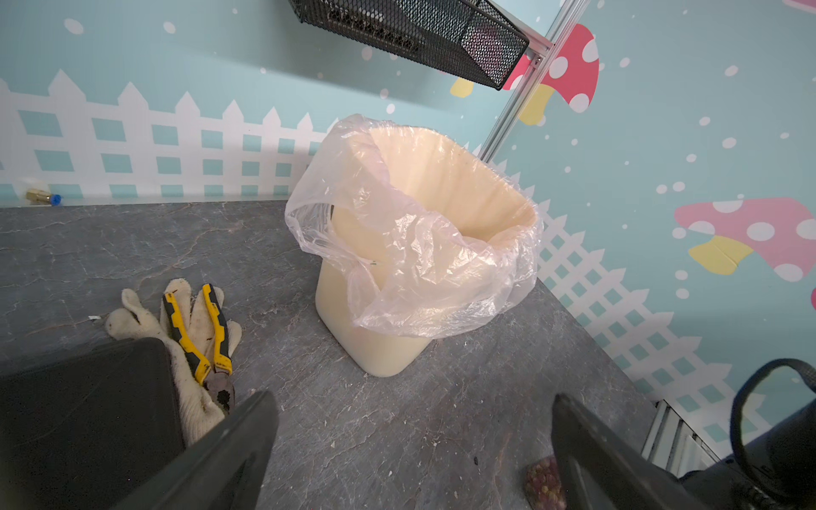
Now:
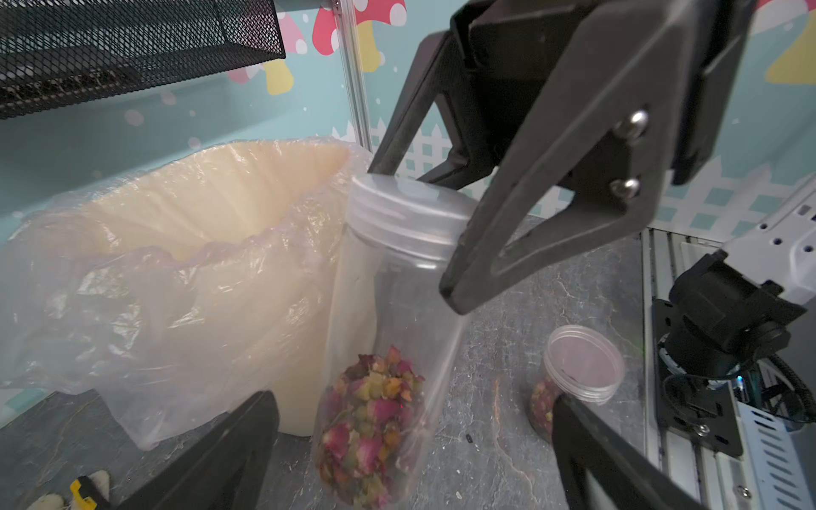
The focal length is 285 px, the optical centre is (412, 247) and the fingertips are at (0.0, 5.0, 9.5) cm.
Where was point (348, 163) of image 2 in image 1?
[533, 223]
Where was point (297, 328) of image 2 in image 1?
[469, 317]
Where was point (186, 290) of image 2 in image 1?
[461, 262]
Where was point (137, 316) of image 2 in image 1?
[429, 258]
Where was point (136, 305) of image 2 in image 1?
[431, 250]
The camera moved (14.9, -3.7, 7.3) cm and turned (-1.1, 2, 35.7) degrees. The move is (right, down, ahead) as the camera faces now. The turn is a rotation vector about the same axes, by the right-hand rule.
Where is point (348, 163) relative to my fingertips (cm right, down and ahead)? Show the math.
Same point in image 1: (533, 223)
Lens distortion: small
Corrected for the turn = (533, 223) rotated by (1.1, -2, -35.7) degrees = (485, 156)
Disparity in x = 485 − 348 = 137 px
Pixels from centre = 485 − 412 = 73 px
Depth = (focal length × move right − pixels from centre × move ahead) ÷ disparity = (285 × 14.9 − 73 × 7.3) ÷ 137 = (4246.5 − 532.9) ÷ 137 = 3713.6 ÷ 137 = 27.1 cm
Right of the camera ≈ -6.1 cm
Down from the camera ≈ -7.5 cm
Offset = (right, down, depth) − fingertips = (-6.1, -7.5, 27.1) − (0.0, 5.0, 9.5) = (-6.1, -12.5, 17.6) cm
Between the fingers? no
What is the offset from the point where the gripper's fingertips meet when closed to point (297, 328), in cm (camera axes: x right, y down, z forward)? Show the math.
Same point in image 1: (469, 317)
Lens distortion: small
Corrected for the turn = (469, 317) rotated by (1.1, -2, -35.7) degrees = (487, 268)
Disparity in x = 487 − 297 = 190 px
Pixels from centre = 487 − 412 = 75 px
Depth = (focal length × move right − pixels from centre × move ahead) ÷ disparity = (285 × 14.9 − 75 × 7.3) ÷ 190 = (4246.5 − 547.5) ÷ 190 = 3699 ÷ 190 = 19.5 cm
Right of the camera ≈ -7.8 cm
Down from the camera ≈ 5.2 cm
Offset = (right, down, depth) − fingertips = (-7.8, 5.2, 19.5) − (0.0, 5.0, 9.5) = (-7.8, 0.2, 10.0) cm
Between the fingers? no
